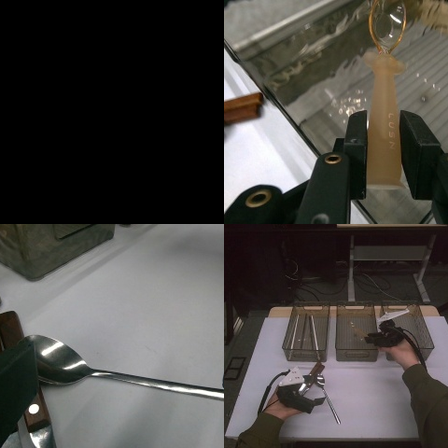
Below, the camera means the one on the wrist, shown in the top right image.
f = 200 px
less depth (the point at (276, 47) vs the point at (263, 38)) - The point at (276, 47).
lens-to-point at (335, 35) distance - 9.0 in.
the point at (231, 195) z distance from camera - 8.1 in.
more distant: the point at (340, 43) or the point at (439, 61) - The point at (439, 61).
the point at (238, 164) observed depth - 8.8 in.
the point at (276, 47) ↔ the point at (263, 38) distance - 6.1 in.
